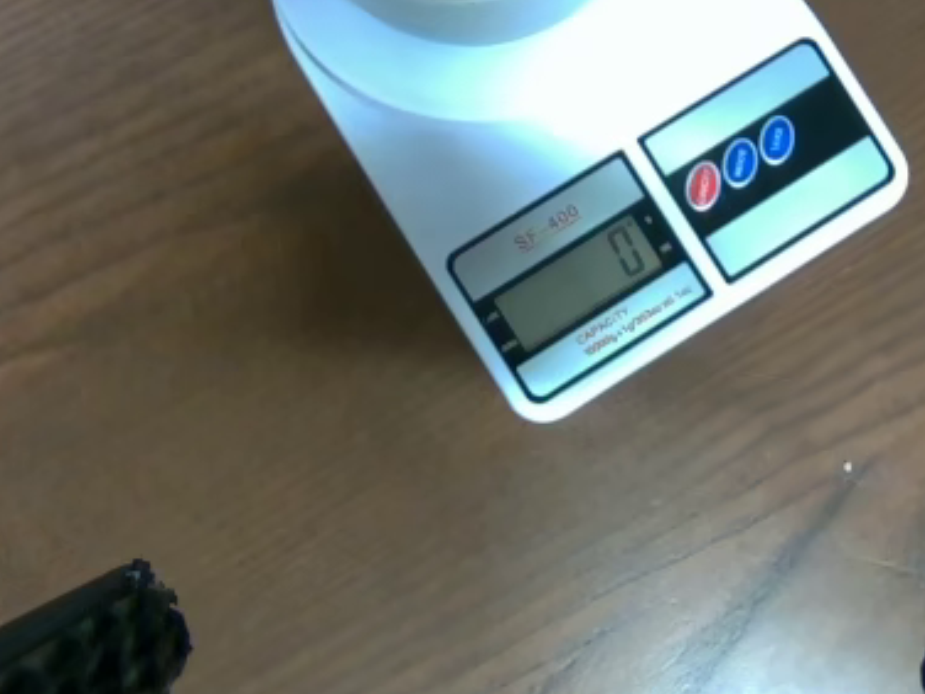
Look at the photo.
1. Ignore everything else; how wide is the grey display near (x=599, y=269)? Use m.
Around 0.019 m across.
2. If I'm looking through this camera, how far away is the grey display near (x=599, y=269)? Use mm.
Roughly 255 mm from the viewpoint.
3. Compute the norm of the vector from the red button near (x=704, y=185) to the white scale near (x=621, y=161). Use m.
Somewhere around 0.028 m.
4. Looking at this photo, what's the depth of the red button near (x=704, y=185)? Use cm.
The red button near (x=704, y=185) sits about 25.7 cm away.
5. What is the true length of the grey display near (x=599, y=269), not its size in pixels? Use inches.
Around 2.0 in, longest side.
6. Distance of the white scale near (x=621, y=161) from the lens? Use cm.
The camera is 25.6 cm from the white scale near (x=621, y=161).
